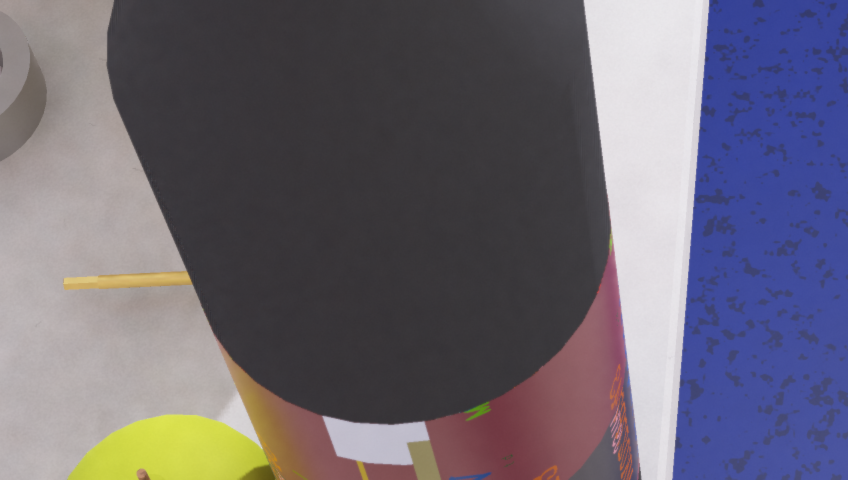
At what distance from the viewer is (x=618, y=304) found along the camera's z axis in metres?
0.528

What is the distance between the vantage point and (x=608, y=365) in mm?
526

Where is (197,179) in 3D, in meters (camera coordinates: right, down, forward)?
(-0.040, -0.011, 0.427)

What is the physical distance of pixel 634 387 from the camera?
659mm

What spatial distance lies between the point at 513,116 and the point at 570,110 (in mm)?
19

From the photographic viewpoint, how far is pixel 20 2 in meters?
0.751

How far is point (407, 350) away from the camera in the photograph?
1.516ft

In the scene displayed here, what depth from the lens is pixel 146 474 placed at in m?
0.588

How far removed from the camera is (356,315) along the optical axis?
1.474 ft

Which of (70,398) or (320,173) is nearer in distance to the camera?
(320,173)

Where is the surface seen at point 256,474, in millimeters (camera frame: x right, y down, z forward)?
(-42, 58, 607)

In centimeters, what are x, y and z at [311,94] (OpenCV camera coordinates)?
(-1.9, -2.4, 40.8)

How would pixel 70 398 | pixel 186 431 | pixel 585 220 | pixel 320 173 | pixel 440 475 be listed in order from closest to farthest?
1. pixel 320 173
2. pixel 585 220
3. pixel 440 475
4. pixel 186 431
5. pixel 70 398

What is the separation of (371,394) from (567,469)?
74mm

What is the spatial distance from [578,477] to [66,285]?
0.199 m

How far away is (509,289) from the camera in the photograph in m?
0.458

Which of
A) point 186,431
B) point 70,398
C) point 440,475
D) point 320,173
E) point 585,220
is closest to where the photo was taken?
point 320,173

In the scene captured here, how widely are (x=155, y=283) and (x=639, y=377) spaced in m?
0.137

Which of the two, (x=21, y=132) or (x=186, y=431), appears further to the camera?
(x=21, y=132)

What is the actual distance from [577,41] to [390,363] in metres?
0.075

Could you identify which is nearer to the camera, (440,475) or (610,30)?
(440,475)

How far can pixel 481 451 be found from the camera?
50.5 centimetres

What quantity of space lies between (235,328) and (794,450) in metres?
1.011
